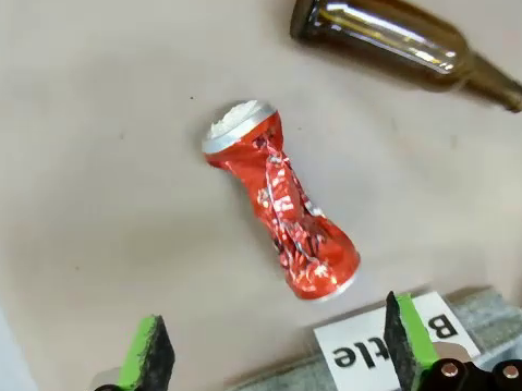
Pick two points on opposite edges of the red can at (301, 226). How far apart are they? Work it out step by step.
Real size ~ 13.1 cm
Endpoints: (226, 112), (344, 290)
Size in the image = sqrt((344 - 226)**2 + (290 - 112)**2) = 214 px
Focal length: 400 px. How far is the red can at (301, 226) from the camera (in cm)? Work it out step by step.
Depth = focal length * real size / size in the image = 400 * 13.1 / 214 = 24.5 cm
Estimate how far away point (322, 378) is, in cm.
27.1
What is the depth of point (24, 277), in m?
0.250
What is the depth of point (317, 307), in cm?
29.8
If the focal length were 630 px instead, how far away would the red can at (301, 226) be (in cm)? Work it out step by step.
Depth = focal length * real size / size in the image = 630 * 13.1 / 214 = 38.6 cm
